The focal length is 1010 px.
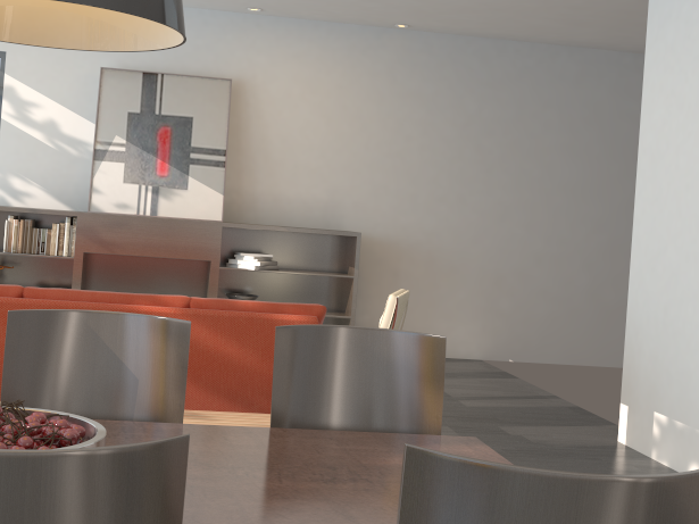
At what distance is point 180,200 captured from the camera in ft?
29.6

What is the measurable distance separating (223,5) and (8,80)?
6.85 feet

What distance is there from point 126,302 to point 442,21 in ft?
17.9

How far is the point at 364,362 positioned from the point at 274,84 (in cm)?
693

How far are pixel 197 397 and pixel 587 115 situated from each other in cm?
651

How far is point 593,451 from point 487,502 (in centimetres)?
505

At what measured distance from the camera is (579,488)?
1.31m

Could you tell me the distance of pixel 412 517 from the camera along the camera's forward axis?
139 centimetres

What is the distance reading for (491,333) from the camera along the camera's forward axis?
10.0 metres

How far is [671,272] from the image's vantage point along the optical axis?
5.99m

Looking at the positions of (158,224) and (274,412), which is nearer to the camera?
(274,412)

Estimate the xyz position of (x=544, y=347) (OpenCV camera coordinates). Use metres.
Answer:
(1.92, 0.83, 10.12)

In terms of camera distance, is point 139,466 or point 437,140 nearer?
point 139,466

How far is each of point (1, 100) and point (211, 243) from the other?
2.41m

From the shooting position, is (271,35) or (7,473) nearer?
(7,473)

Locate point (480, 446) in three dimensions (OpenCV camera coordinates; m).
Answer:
(0.33, 0.47, 2.64)

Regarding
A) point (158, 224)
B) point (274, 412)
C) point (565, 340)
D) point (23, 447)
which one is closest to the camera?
point (23, 447)

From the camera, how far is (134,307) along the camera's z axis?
4.59m

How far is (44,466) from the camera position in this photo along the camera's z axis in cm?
119

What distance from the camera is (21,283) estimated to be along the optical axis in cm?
900

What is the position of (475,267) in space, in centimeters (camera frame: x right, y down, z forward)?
(123, 5, 995)

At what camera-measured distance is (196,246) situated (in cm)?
875

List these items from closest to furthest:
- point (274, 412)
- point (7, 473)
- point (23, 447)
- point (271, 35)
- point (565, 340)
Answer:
point (7, 473) → point (23, 447) → point (274, 412) → point (271, 35) → point (565, 340)
